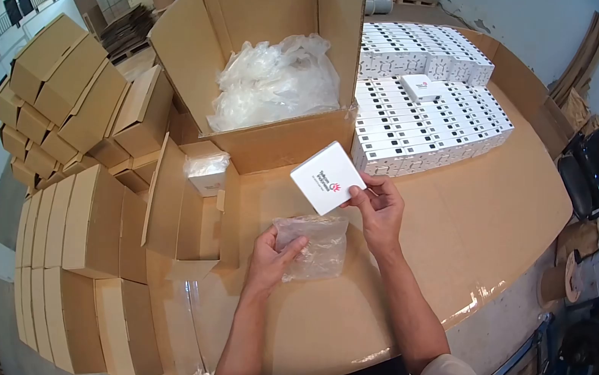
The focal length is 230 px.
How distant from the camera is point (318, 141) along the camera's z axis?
0.461 metres

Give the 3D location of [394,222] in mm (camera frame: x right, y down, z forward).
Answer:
(144, 53, 330)

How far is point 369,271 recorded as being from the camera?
42.2 cm

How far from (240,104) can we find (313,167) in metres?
0.249

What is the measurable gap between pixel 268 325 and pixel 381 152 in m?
0.394

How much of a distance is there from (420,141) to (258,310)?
1.497 ft

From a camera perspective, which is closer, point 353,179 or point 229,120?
point 353,179

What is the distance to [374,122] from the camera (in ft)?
1.546

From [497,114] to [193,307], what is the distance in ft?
3.048

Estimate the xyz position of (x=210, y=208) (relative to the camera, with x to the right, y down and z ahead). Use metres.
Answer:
(-0.198, 0.048, 0.490)

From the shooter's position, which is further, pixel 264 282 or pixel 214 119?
pixel 214 119

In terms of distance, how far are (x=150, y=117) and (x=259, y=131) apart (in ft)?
0.844

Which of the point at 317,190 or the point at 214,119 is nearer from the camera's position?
the point at 317,190

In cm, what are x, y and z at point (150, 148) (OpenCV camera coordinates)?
(-33.2, -8.5, 43.9)

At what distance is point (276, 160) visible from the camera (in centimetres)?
51.1

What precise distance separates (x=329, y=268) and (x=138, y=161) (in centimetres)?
47.9

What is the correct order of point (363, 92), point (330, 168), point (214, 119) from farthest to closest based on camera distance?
1. point (363, 92)
2. point (214, 119)
3. point (330, 168)

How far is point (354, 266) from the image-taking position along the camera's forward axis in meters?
0.426

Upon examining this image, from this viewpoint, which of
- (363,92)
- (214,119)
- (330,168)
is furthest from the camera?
(363,92)

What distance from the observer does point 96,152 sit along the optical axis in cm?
37.3

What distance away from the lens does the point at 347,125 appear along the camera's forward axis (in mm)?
441

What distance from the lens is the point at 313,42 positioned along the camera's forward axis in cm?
50.6

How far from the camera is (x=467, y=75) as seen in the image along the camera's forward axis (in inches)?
20.37
